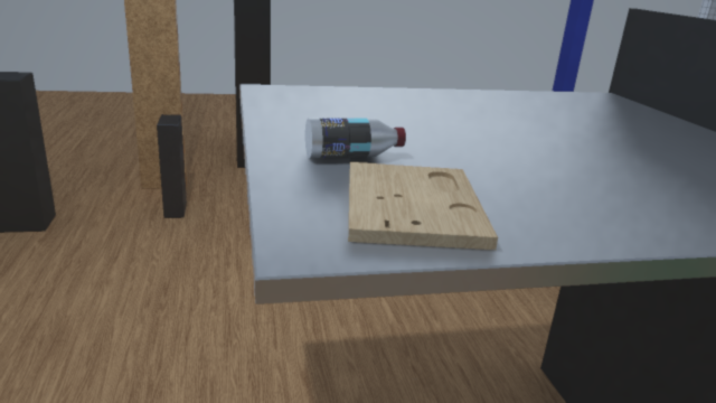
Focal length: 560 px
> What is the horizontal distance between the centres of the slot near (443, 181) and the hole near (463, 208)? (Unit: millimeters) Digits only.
87
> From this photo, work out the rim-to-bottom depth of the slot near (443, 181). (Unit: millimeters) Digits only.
7
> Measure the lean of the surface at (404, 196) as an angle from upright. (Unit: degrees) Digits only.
88
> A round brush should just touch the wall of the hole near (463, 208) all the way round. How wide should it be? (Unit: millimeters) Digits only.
33
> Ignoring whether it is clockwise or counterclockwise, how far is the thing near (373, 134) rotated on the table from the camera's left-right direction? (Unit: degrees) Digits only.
15
